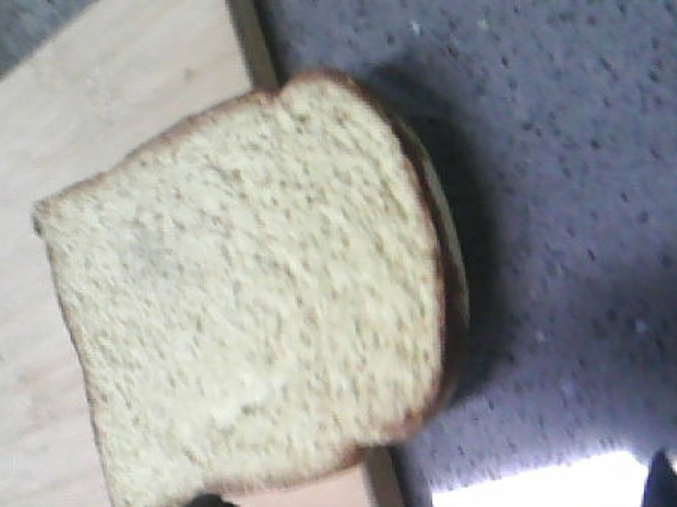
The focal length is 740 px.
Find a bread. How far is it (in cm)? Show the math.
Pixel: (260, 278)
Edges: (210, 109), (314, 477)
Size in the image = √((314 - 210)² + (477 - 109)²) = 382 px
Physical size ≈ 11.4 cm
Depth = focal length · physical size / size in the image = 740 · 11.4 / 382 = 22.1 cm
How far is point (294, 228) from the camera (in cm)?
21.1
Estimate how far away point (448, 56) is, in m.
0.224
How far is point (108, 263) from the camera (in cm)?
24.8
